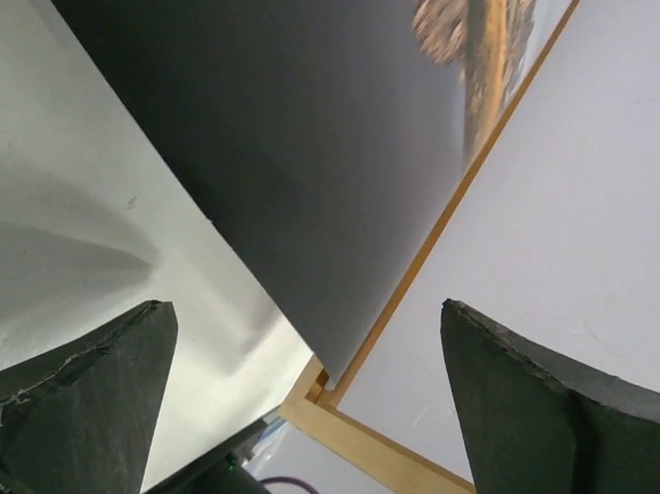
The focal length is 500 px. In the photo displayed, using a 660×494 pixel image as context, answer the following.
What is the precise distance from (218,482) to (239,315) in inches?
8.27

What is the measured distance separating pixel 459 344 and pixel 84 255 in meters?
0.096

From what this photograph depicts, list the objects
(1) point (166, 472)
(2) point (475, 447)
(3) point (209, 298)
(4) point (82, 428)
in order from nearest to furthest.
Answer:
(4) point (82, 428) < (2) point (475, 447) < (3) point (209, 298) < (1) point (166, 472)

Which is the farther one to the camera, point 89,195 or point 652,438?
point 89,195

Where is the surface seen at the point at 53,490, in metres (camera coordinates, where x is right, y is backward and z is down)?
(-0.045, -0.075, 0.040)

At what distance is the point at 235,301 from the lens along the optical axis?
0.234 metres

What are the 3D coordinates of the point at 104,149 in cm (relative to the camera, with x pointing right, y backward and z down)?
(-4.9, -10.1, -2.1)

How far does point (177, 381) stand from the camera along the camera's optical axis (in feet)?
0.744

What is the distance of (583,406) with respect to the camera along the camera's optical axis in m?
0.070

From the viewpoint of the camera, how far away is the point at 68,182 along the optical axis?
0.319 feet

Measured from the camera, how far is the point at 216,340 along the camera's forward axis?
0.795 feet

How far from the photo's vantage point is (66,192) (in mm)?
98

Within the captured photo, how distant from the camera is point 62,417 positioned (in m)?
0.078

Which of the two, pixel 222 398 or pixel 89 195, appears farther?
pixel 222 398

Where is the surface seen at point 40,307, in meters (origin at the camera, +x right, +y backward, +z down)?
(-0.069, -0.110, 0.015)

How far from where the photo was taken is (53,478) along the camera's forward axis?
7.5cm

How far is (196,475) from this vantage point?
14.02 inches

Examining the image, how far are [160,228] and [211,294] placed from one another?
6.8 centimetres

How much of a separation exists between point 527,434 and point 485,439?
0.88 inches

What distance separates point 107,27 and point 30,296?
0.207ft

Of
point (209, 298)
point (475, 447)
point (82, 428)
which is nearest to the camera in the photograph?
point (82, 428)

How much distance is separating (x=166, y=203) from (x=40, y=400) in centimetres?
7.2
